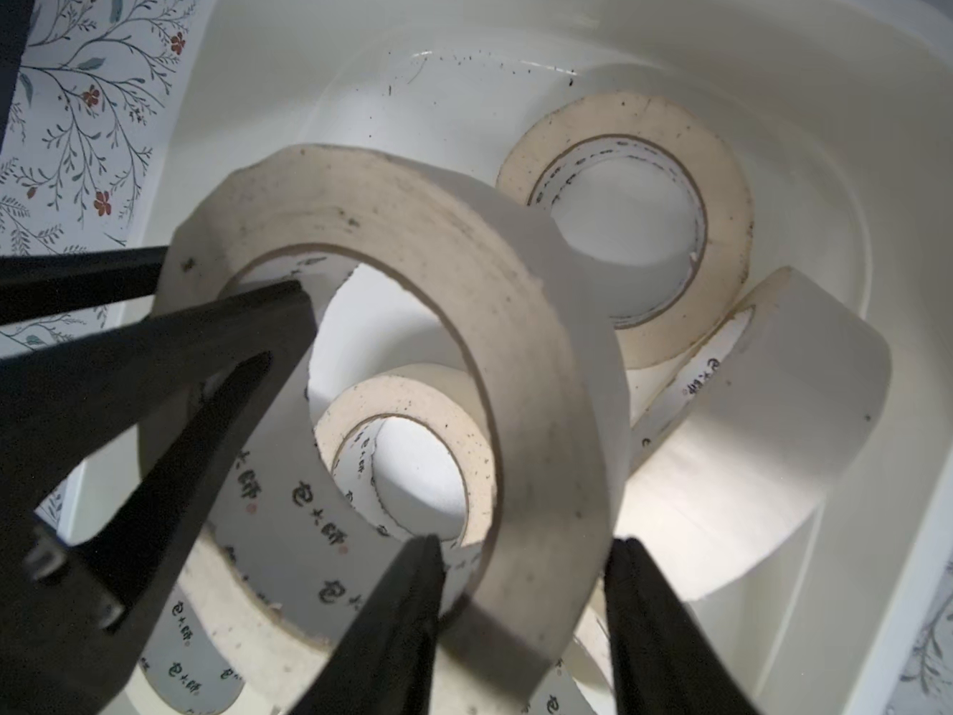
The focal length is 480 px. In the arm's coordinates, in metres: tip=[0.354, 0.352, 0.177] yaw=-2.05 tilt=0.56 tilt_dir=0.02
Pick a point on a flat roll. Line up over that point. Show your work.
Flat roll: pixel (622, 194)
Spot straight below the gripper: (531, 563)
Offset right in the picture: about 0.000 m
Offset up in the picture: about 0.100 m
Picture right, in the arm's axes = (cos(yaw), sin(yaw)) = (cos(-2.05), sin(-2.05)) = (-0.461, -0.887)
Picture up, in the arm's axes = (-sin(yaw), cos(yaw)) = (0.887, -0.461)
Move = offset right * picture right + offset up * picture up = 0.000 * (-0.461, -0.887) + 0.100 * (0.887, -0.461) = (0.089, -0.046) m
Goal = tip + move = (0.354, 0.352) + (0.089, -0.046) = (0.443, 0.306) m
Distance to move = sqrt(0.089^2 + (-0.046)^2) = 0.100 m
Lined up already (within 0.02 m)? 0.100 >= 0.02, so no
